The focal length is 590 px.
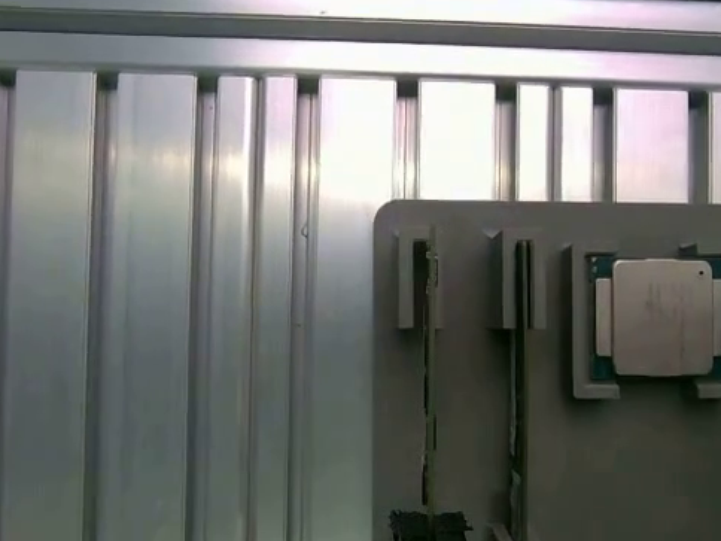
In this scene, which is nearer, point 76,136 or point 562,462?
point 562,462

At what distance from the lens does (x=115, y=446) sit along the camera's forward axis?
0.230 metres

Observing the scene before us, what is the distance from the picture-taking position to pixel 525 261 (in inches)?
7.72

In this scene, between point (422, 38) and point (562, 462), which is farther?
point (422, 38)

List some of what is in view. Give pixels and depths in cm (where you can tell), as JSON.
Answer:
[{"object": "ribbed aluminium table", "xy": [149, 321], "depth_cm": 23.4}, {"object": "grey holder", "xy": [627, 498], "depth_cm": 21.3}, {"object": "ram", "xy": [429, 380]}]

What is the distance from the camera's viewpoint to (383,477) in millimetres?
220

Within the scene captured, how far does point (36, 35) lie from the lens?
0.813ft

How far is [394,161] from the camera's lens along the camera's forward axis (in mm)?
238

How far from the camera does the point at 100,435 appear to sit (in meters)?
0.231

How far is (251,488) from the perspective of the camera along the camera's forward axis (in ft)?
0.743

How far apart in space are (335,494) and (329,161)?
0.130m

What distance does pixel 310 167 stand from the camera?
0.240m

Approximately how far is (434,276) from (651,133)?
0.116m

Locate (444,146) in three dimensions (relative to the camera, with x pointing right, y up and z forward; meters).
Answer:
(0.034, 0.049, 0.237)

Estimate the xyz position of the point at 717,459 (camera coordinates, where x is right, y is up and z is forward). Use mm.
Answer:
(139, -73, 214)

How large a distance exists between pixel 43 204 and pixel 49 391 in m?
0.073

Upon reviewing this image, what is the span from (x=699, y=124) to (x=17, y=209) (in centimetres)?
27.7
